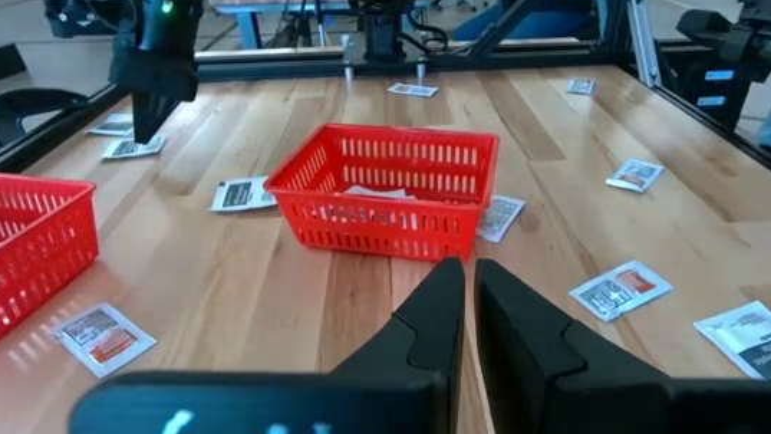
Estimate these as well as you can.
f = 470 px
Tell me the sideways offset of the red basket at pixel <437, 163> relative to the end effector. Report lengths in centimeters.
0.8 left
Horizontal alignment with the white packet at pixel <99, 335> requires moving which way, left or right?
left
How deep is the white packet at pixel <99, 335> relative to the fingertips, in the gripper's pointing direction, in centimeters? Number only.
13.8
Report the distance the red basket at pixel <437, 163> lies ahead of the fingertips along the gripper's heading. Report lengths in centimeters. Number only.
27.4
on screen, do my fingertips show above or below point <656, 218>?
below
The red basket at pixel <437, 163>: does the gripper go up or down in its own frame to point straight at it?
down
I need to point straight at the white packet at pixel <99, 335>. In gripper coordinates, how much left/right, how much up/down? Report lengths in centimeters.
21.3 left; 11.6 down
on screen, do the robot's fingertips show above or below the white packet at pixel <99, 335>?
above
